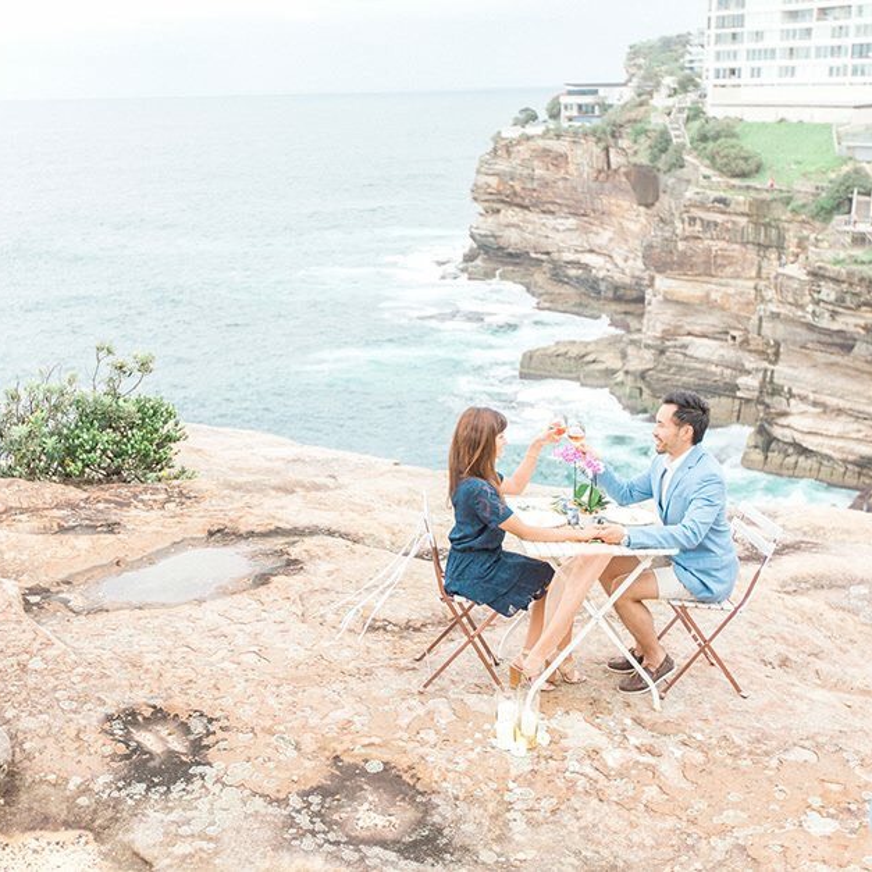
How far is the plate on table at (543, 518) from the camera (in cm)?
784.8
